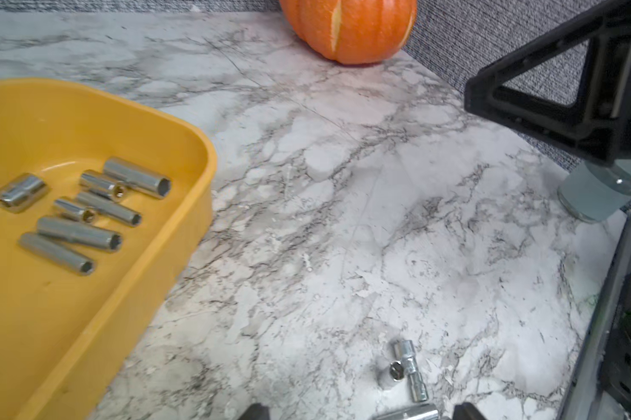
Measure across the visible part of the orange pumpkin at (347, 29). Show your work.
Actual span ≈ 18.0 cm
Edges: (293, 29), (411, 29)
Apparent span = 411 − 293 = 118 px
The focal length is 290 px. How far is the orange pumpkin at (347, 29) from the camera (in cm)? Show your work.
Distance from the camera = focal length × actual span / apparent span = 290 × 18.0 / 118 = 44.2 cm
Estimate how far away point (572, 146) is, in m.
0.14
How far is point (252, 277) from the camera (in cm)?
22.7
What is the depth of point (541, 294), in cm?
30.9
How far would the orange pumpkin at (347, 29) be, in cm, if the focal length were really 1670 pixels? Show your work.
Distance from the camera = focal length × actual span / apparent span = 1670 × 18.0 / 118 = 254.7 cm
